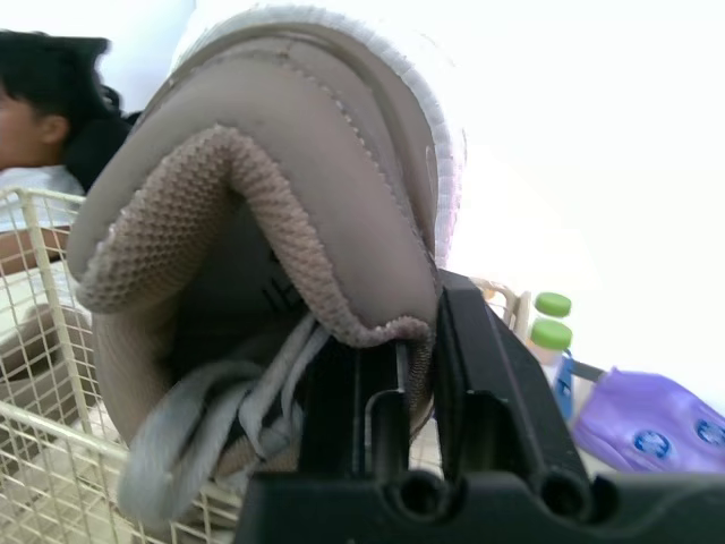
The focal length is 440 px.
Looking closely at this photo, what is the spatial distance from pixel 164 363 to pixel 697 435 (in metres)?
0.445

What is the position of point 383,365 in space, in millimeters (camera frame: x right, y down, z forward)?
(3, 13, 61)

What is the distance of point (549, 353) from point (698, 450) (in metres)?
0.140

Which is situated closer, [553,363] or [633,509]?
[633,509]

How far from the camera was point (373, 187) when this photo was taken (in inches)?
2.45

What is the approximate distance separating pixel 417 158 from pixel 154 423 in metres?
0.064

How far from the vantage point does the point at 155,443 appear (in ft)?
0.228

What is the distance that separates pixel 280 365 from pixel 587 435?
380 mm

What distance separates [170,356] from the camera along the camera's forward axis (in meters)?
0.080

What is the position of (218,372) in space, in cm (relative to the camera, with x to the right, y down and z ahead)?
(-2.5, 1.8, 7.8)

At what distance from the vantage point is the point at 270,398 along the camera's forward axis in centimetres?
7.4

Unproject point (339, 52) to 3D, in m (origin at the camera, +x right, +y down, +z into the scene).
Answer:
(-0.004, -0.040, 0.079)

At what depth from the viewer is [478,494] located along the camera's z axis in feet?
0.173

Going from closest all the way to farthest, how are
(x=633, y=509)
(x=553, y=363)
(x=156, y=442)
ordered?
(x=633, y=509)
(x=156, y=442)
(x=553, y=363)

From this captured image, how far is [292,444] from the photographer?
0.073m

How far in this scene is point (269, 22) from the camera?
88 millimetres

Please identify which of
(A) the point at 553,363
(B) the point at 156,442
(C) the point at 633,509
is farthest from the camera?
(A) the point at 553,363

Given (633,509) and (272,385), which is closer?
(633,509)

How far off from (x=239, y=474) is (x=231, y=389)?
0.049ft

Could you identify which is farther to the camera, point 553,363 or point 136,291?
point 553,363

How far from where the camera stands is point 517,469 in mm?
61

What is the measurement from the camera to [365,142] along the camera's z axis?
0.212ft
